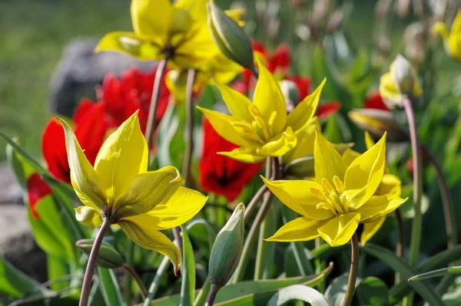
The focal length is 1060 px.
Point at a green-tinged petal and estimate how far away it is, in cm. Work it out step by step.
Position in the image: (121, 159)
Edge pixels: (107, 204), (137, 111)
Apparent size = sqrt((137 - 107)^2 + (204 - 111)^2) = 98 px
Actual size ≈ 3.9 cm
Distance from the camera = focal length * actual size / apparent size = 1060 * 3.9 / 98 = 42.2 cm
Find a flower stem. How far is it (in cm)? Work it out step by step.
Position in the image: (155, 101)
Edge pixels: (147, 147), (165, 57)
Apparent size = sqrt((165 - 147)^2 + (147 - 57)^2) = 92 px
Actual size ≈ 5.0 cm
Distance from the camera = focal length * actual size / apparent size = 1060 * 5.0 / 92 = 57.6 cm
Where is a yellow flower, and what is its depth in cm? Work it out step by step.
Position in the image: (130, 190)
Edge pixels: (62, 124), (179, 253)
Apparent size = sqrt((179 - 62)^2 + (253 - 124)^2) = 174 px
Actual size ≈ 7.0 cm
Distance from the camera = focal length * actual size / apparent size = 1060 * 7.0 / 174 = 42.6 cm
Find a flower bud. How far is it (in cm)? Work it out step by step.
Position in the image: (227, 248)
Edge pixels: (216, 285), (241, 203)
Apparent size = sqrt((241 - 216)^2 + (285 - 203)^2) = 86 px
Actual size ≈ 3.5 cm
Distance from the camera = focal length * actual size / apparent size = 1060 * 3.5 / 86 = 43.1 cm
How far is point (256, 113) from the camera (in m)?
0.502
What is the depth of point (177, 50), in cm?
59.0
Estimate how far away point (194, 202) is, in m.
0.434
